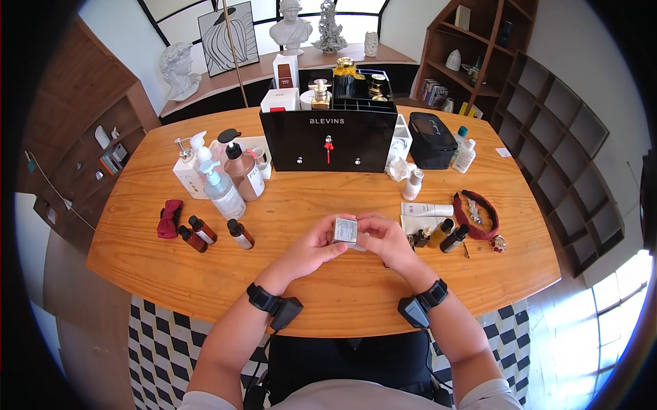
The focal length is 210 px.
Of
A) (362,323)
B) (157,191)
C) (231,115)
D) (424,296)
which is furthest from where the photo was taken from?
(231,115)

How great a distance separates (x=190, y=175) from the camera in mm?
435

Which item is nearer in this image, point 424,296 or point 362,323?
point 424,296

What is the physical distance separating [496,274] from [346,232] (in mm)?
417

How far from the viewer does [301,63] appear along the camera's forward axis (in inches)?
78.39

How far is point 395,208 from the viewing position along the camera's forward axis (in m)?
0.504

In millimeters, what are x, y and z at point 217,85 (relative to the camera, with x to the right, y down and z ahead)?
(-1115, -1106, 1507)

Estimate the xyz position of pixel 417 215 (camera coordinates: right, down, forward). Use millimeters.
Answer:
(193, 28, 481)

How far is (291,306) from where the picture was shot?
0.321 meters

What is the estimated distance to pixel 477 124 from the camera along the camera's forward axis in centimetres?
74.2

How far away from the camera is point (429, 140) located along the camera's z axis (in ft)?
1.693

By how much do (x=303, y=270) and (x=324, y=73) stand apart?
51.7cm

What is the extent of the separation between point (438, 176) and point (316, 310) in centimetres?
48.7

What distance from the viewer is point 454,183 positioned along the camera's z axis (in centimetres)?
55.6

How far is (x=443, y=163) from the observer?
0.566m

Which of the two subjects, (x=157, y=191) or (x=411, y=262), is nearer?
(x=411, y=262)

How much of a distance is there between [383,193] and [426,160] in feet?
0.568

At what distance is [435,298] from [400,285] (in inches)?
4.02

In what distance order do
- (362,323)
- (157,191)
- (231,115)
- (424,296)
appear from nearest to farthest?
(424,296), (362,323), (157,191), (231,115)

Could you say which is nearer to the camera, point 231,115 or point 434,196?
point 434,196

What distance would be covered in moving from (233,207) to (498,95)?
2.591m

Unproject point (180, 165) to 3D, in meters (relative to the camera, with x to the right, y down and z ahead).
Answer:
(-0.393, -0.096, 0.416)

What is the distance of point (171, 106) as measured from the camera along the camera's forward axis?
140.5 cm
